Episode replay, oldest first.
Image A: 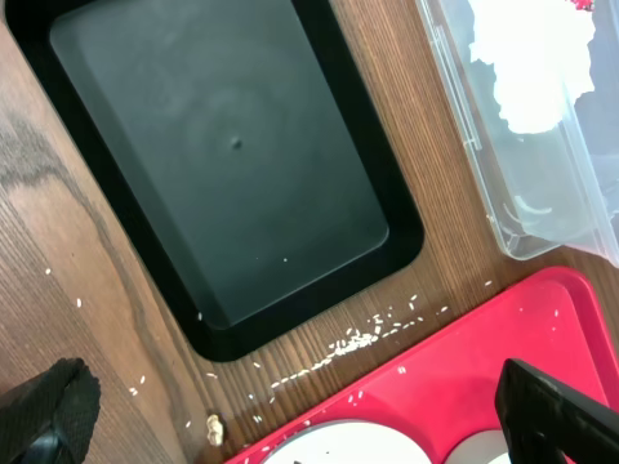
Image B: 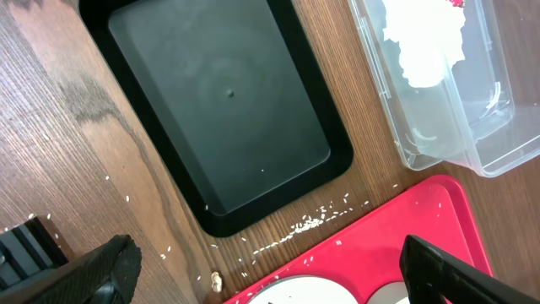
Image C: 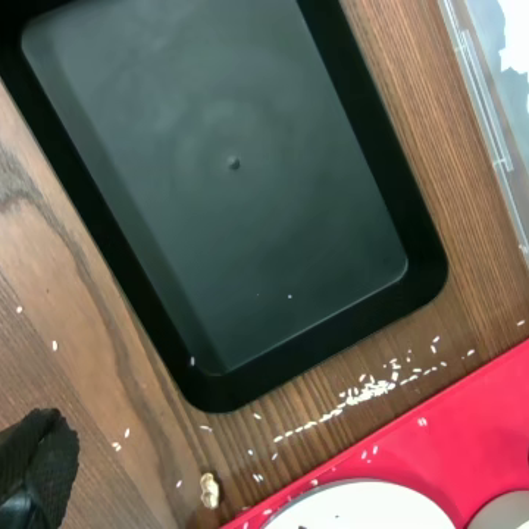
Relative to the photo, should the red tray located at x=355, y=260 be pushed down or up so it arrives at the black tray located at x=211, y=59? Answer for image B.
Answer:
up
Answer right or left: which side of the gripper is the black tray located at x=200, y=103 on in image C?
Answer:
left
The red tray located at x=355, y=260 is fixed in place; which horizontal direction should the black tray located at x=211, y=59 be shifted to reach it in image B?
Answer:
right
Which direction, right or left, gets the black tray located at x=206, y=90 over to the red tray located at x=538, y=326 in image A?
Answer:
right
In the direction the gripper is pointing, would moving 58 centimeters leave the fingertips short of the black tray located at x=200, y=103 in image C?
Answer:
no
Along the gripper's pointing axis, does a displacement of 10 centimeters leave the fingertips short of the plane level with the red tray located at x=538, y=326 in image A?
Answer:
yes
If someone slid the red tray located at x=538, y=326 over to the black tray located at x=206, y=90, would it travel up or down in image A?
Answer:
up
